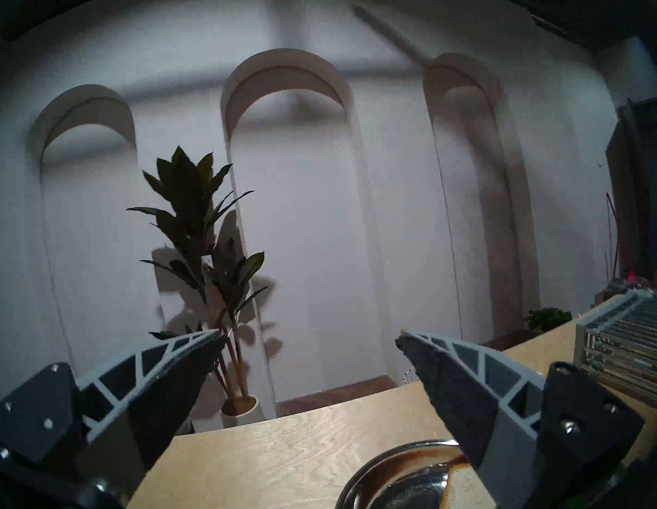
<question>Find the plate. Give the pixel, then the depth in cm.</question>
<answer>(367, 478), 24 cm</answer>
